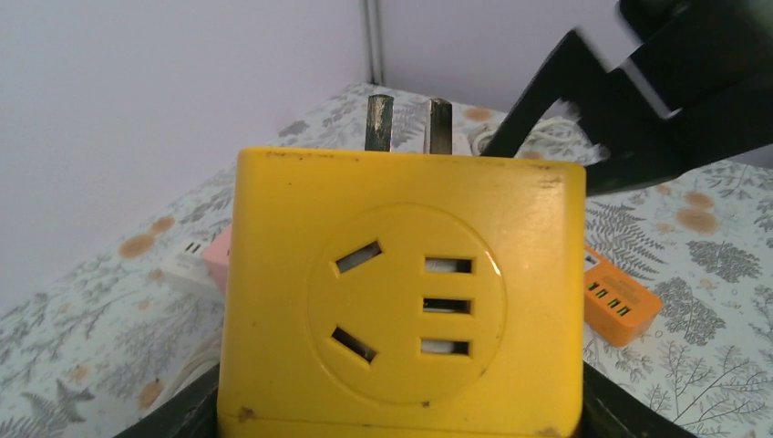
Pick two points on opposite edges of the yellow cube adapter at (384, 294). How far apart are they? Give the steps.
True size ≈ 5.5 cm
Endpoints: (227, 292), (583, 297)
Size in the image = √((583 - 227)² + (297 - 292)²) = 356 px
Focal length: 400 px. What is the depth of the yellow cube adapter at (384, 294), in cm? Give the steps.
Distance from the camera = focal length · true size / size in the image = 400 · 5.5 / 356 = 6.2 cm
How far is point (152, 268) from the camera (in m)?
0.451
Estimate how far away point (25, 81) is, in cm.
36.7
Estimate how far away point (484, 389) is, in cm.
5.8
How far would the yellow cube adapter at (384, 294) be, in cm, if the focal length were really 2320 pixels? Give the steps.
Distance from the camera = focal length · true size / size in the image = 2320 · 5.5 / 356 = 35.8 cm
